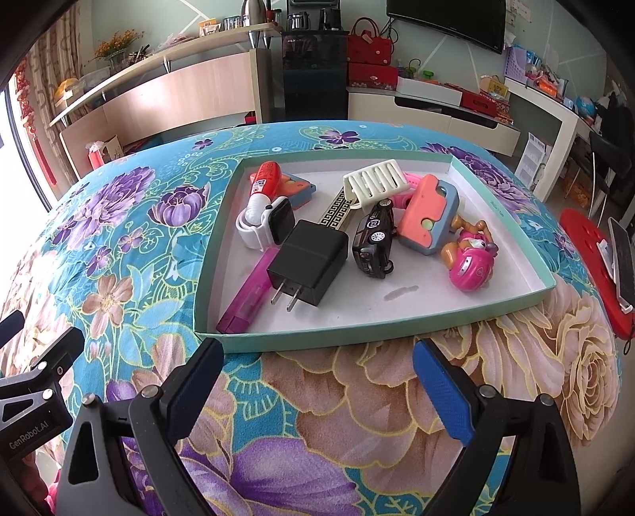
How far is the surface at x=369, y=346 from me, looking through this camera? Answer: 6.0 inches
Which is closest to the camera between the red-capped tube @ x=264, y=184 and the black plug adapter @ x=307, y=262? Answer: the black plug adapter
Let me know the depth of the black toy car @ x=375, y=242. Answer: 6.4 inches
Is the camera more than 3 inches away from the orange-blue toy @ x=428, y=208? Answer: yes
